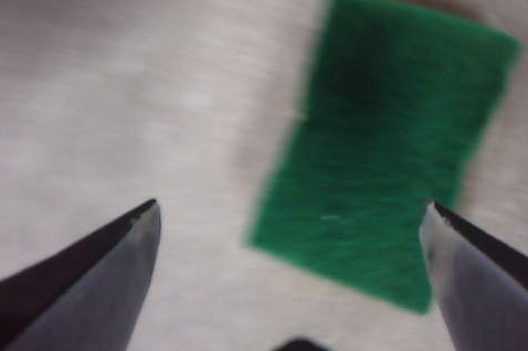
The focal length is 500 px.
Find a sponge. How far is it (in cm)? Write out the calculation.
Pixel: (408, 80)
Endpoints: (333, 280), (429, 10)
Size in pixels = √((429 - 333)² + (280 - 10)²) = 287 px
Actual size ≈ 10.1 cm
Depth = focal length × actual size / size in pixels = 500 × 10.1 / 287 = 17.6 cm
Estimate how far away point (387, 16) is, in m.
0.176
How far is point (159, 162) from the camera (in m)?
0.227
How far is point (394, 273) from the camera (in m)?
0.174
